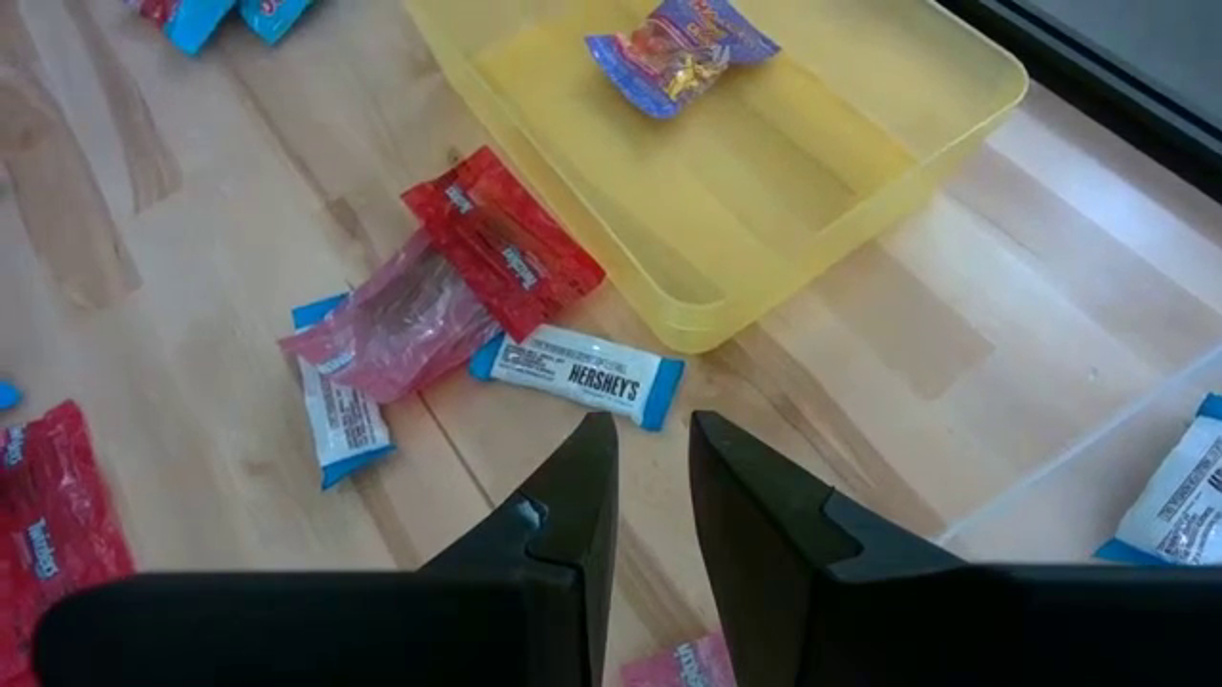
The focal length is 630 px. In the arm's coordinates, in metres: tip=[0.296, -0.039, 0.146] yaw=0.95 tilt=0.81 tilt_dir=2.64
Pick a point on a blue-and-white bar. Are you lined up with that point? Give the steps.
Blue-and-white bar: at (1175, 499)
Going straight down, the gripper lands at: (684, 552)
Offset right in the picture ≈ 0.179 m
Offset up in the picture ≈ 0.014 m
Picture right, in the arm's axes = (cos(yaw), sin(yaw)) = (cos(0.95), sin(0.95)) = (0.582, 0.813)
Picture up, in the arm's axes = (-sin(yaw), cos(yaw)) = (-0.813, 0.582)
Move = offset right * picture right + offset up * picture up = 0.179 * (0.582, 0.813) + 0.014 * (-0.813, 0.582) = (0.093, 0.154) m
Target = tip + move = (0.296, -0.039) + (0.093, 0.154) = (0.389, 0.115) m
Distance to move = sqrt(0.093^2 + 0.154^2) = 0.180 m
Lined up (within 0.02 m)? 0.180 >= 0.02, so no
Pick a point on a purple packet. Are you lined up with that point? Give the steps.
Purple packet: at (682, 46)
Going straight down, the gripper lands at: (684, 552)
Offset right in the picture ≈ 0.013 m
Offset up in the picture ≈ 0.261 m
Picture right, in the arm's axes = (cos(yaw), sin(yaw)) = (cos(0.95), sin(0.95)) = (0.582, 0.813)
Picture up, in the arm's axes = (-sin(yaw), cos(yaw)) = (-0.813, 0.582)
Move = offset right * picture right + offset up * picture up = 0.013 * (0.582, 0.813) + 0.261 * (-0.813, 0.582) = (-0.205, 0.162) m
Target = tip + move = (0.296, -0.039) + (-0.205, 0.162) = (0.091, 0.123) m
Distance to move = sqrt((-0.205)^2 + 0.162^2) = 0.261 m
Lined up (within 0.02 m)? 0.261 >= 0.02, so no
